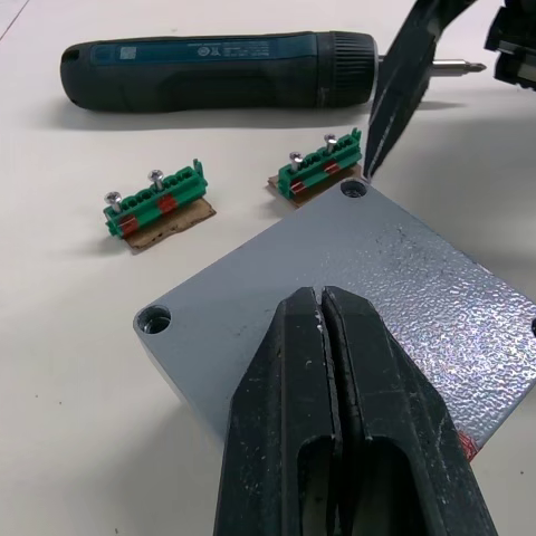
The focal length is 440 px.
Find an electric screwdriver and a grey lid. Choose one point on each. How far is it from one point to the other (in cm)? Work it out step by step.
Electric screwdriver: at (221, 69), depth ≈ 23.1 cm
Grey lid: at (399, 279), depth ≈ 11.0 cm
Gap across the image ≈ 12.4 cm
Depth gap = 23.1 - 11.0 = 12.1 cm
Total distance = sqrt(gap across the image^2 + depth gap^2) = sqrt(12.4^2 + 12.1^2) = 17.3 cm
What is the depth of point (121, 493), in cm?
13.0
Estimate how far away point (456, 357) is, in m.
0.10
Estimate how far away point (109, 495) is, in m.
0.13
